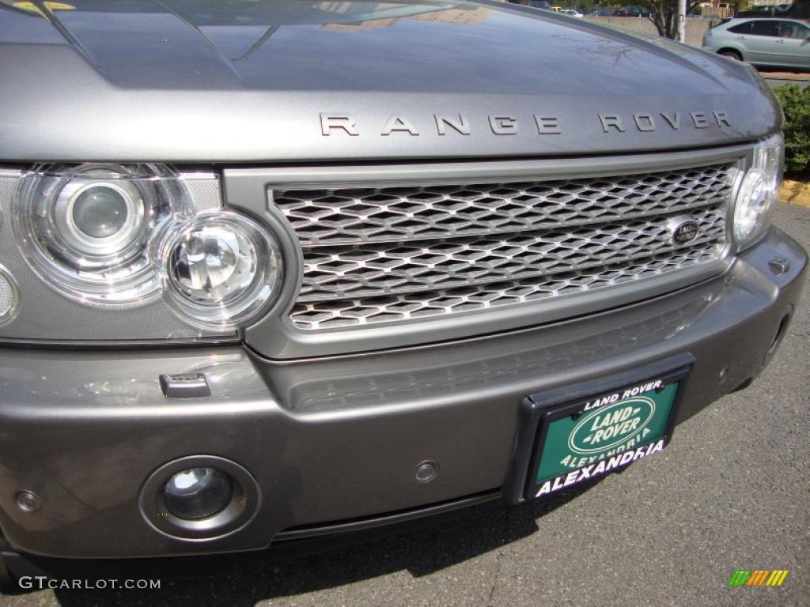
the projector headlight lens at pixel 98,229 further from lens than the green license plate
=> nope
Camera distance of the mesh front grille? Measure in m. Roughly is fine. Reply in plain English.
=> About 1.7 meters from the camera.
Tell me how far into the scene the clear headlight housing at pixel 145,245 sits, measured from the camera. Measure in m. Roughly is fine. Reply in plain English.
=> Depth: 1.5 meters.
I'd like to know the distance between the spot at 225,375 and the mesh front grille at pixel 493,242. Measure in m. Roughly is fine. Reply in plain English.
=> About 0.5 meters.
